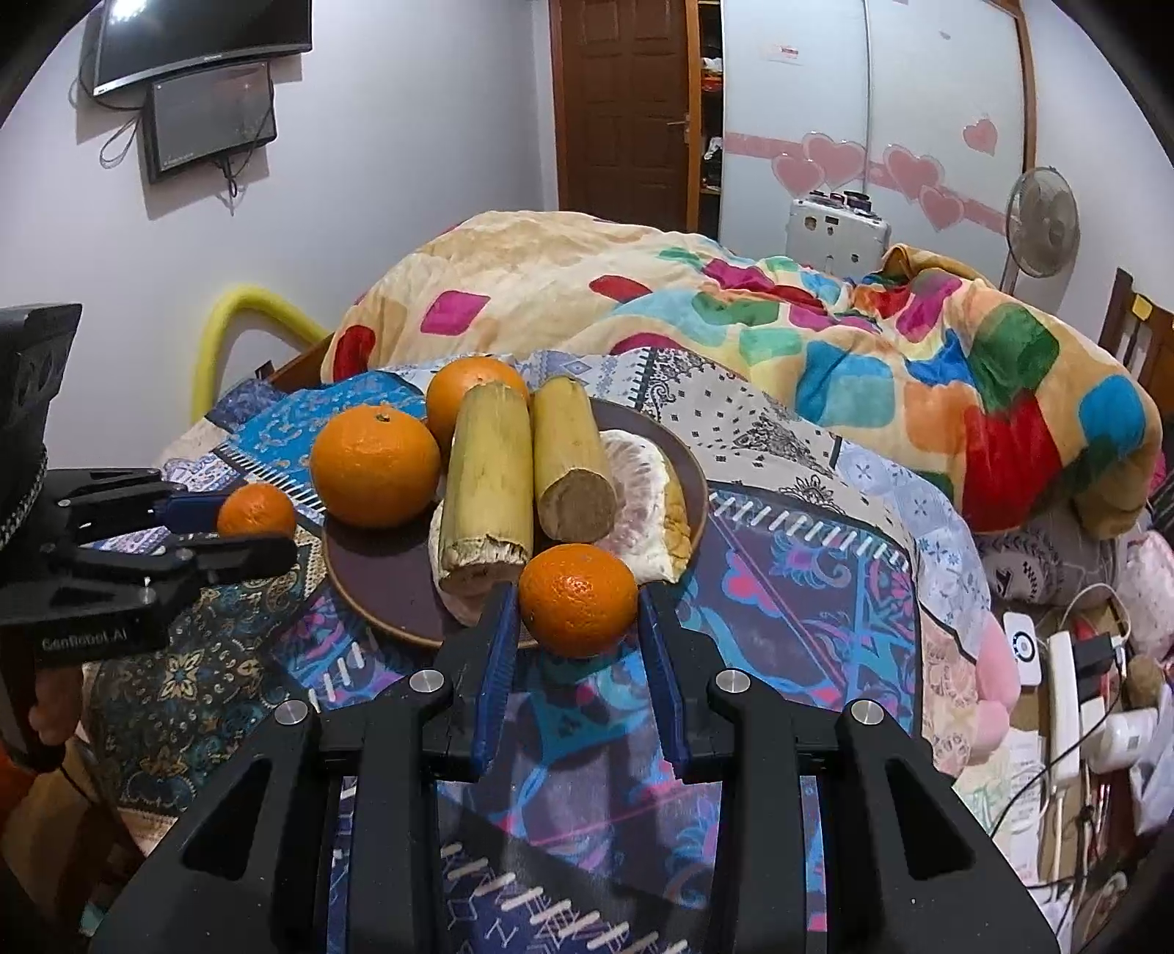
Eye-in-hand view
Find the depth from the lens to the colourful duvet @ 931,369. Approximately 45.3 cm
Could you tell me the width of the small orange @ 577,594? Approximately 3.0 cm
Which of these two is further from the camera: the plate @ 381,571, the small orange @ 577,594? The plate
